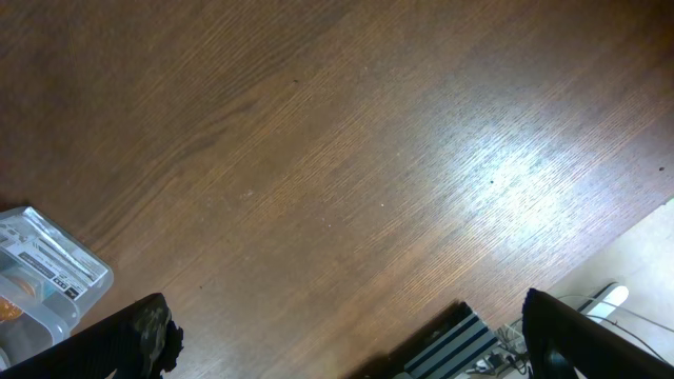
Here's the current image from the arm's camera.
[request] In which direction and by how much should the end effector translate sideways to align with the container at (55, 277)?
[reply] 0.241 m left
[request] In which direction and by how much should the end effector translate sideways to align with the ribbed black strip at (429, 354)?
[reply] 0.109 m right
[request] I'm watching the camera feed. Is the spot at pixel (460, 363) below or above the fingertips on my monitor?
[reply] below
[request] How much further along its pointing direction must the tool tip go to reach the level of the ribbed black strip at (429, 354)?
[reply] 0.208 m
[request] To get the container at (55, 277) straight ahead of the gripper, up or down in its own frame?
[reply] down
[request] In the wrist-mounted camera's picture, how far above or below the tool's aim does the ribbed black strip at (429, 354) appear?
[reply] 0.268 m down
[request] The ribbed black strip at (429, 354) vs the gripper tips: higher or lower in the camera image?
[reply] lower
